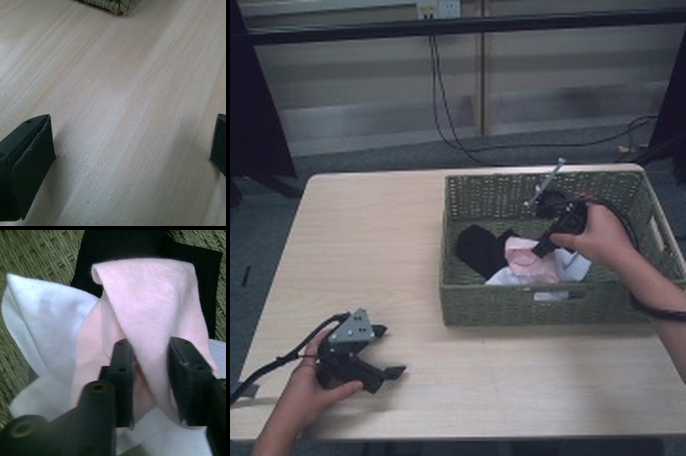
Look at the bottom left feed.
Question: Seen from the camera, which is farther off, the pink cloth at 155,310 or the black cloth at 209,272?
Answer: The black cloth

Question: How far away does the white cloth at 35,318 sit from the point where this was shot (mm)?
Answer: 148 mm

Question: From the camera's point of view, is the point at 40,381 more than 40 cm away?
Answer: No

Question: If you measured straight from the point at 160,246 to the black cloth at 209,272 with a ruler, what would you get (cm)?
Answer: 4.6 cm

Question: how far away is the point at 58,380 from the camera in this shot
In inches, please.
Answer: 5.9 in

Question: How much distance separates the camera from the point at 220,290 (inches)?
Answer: 6.5 in

